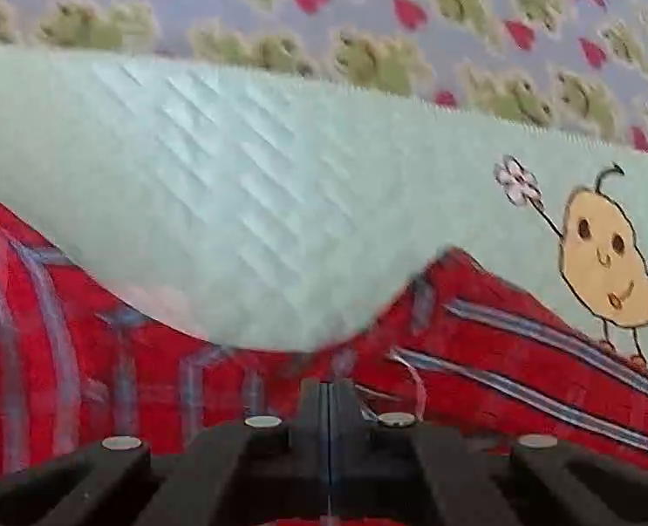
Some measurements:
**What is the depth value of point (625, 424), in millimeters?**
242

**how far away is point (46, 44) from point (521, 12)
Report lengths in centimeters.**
37.4

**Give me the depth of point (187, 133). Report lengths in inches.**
12.8

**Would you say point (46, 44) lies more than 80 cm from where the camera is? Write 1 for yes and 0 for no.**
0

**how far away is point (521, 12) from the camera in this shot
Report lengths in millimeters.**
503

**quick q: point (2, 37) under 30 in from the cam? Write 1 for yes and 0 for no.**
1

